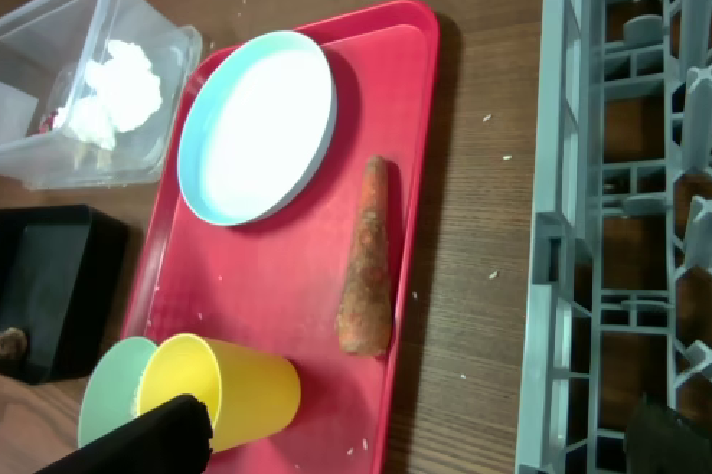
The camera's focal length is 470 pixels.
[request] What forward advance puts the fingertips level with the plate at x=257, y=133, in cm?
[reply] about 36.5 cm
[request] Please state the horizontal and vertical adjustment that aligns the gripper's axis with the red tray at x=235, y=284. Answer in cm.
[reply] left 15.5 cm, down 12.3 cm
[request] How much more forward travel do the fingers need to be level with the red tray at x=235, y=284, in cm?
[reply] about 27.8 cm
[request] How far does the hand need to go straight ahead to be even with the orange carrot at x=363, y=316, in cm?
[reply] about 17.6 cm
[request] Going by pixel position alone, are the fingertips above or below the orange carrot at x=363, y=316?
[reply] below
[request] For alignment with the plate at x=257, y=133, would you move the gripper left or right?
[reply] left
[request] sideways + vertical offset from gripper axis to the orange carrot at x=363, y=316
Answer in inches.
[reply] left 1.3 in, down 3.5 in
